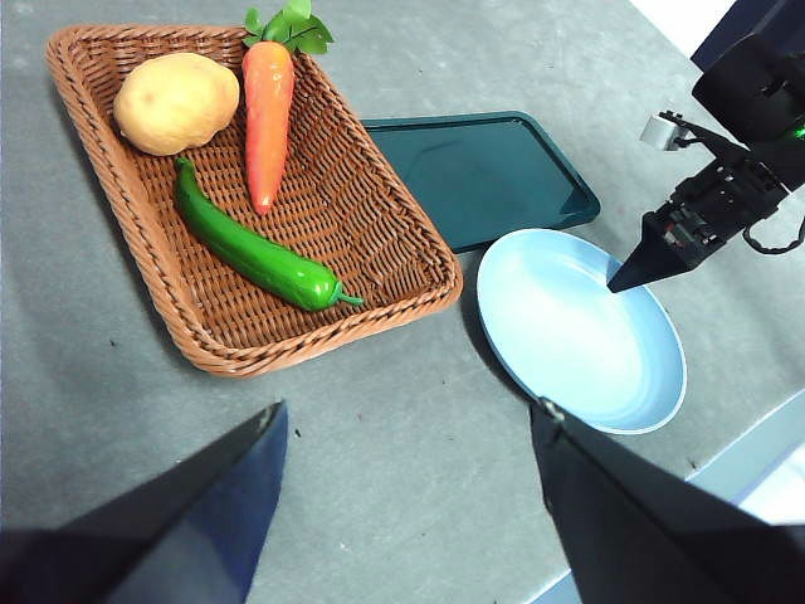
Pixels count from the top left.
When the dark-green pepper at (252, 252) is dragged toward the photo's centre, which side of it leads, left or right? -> right
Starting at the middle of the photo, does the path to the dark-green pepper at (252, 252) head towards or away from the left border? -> towards
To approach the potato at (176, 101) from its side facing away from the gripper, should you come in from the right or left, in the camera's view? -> left
